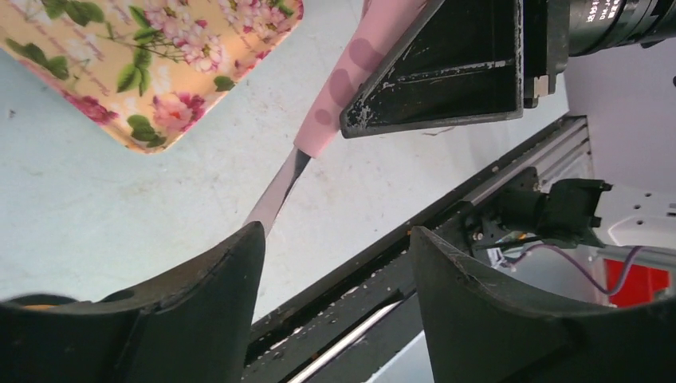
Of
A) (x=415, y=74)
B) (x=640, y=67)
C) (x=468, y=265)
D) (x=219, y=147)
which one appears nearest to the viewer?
(x=468, y=265)

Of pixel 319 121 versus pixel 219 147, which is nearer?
pixel 319 121

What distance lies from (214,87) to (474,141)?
37.6cm

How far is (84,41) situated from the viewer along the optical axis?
10.06 inches

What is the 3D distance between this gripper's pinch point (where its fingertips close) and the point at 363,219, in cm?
26.5

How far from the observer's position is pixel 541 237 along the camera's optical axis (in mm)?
468

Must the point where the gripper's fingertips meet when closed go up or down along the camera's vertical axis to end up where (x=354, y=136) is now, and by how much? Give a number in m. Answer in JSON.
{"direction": "up", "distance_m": 0.044}

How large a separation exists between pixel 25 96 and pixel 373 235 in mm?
342

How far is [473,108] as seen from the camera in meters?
0.15

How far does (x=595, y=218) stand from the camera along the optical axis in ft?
1.33

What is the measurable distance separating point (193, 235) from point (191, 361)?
0.831 ft

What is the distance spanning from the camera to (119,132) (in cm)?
26.4

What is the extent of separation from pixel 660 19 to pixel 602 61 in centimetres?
58.9

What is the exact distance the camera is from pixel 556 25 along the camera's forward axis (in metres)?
0.14

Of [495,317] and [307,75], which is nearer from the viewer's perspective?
[495,317]

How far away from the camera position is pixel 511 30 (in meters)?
0.14

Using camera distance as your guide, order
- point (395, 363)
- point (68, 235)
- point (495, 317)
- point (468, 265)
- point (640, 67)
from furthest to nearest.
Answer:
point (640, 67) > point (395, 363) > point (68, 235) > point (468, 265) > point (495, 317)

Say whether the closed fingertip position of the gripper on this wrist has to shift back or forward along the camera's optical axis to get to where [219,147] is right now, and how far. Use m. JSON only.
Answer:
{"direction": "forward", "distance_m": 0.168}

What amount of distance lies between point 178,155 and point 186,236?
7.3cm

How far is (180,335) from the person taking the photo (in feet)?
0.23

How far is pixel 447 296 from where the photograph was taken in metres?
0.10

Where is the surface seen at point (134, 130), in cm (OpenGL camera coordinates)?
(-16.8, 5.0, -27.8)

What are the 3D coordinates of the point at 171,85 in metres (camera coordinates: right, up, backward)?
(-0.143, 0.090, -0.289)

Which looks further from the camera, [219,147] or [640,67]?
[640,67]

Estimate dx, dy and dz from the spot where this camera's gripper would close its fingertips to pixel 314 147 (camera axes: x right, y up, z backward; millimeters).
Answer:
(-10, 39, -17)

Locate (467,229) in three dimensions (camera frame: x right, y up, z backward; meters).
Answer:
(0.185, -0.054, -0.497)

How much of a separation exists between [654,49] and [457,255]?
711mm
